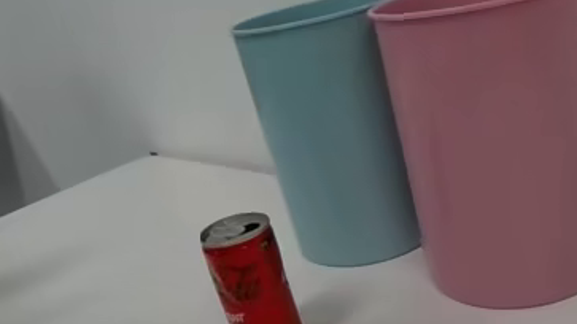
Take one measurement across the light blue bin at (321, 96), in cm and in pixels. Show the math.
Actual size ≈ 26.5 cm
Edge pixels: (312, 1), (377, 260)
Size in the image = √((377 − 312)² + (260 − 1)²) = 267 px
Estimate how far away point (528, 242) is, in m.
0.44
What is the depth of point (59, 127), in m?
1.38
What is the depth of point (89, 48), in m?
1.10
